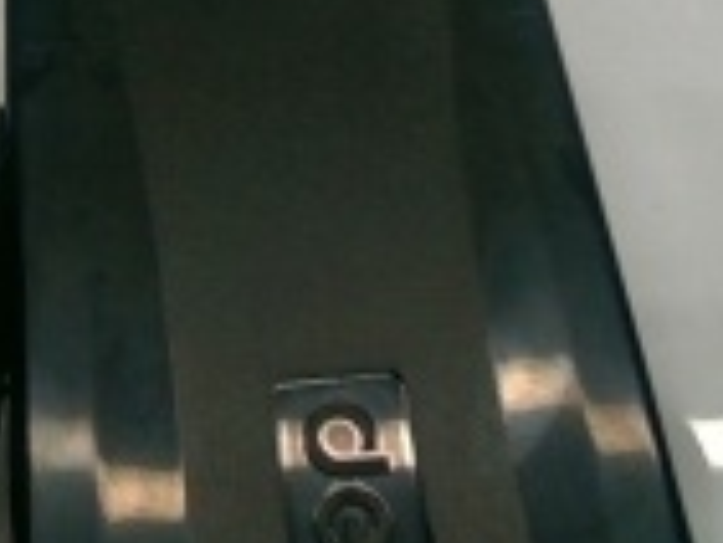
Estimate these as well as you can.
Query: How far does the camera sit from the glossy black eraser at (299, 320) (mm)? Roughly is fine. Digits only.
Result: 77
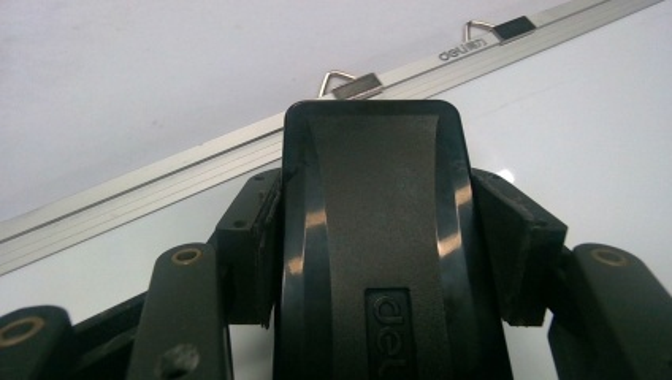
Query: How far does the camera sit from the top frame rail at (159, 197) (mm)? Roughly is fine. Digits only.
Result: 113
